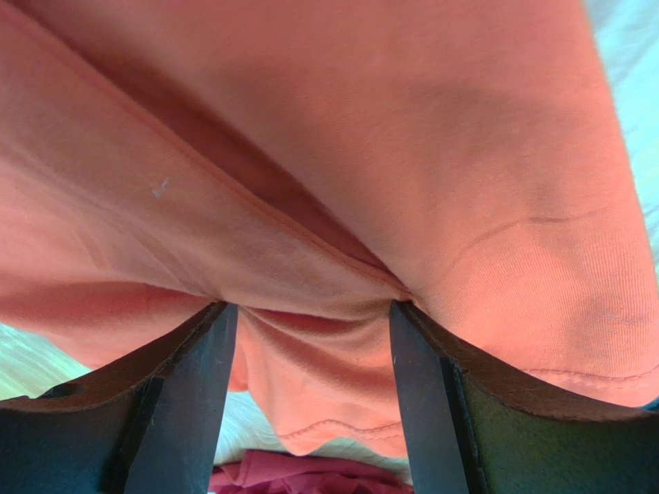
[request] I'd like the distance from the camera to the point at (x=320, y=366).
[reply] Its depth is about 16.8 centimeters.
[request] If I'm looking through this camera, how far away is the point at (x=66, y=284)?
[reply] Around 14.7 centimeters.
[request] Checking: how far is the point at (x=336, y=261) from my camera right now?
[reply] Depth: 12.6 centimeters.
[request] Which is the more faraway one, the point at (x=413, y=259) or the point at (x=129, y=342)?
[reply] Looks like the point at (x=129, y=342).
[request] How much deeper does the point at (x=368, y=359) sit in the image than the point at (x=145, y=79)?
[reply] 7.5 centimeters, approximately.
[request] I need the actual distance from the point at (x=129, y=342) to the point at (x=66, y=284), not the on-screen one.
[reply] They're about 3.0 centimeters apart.
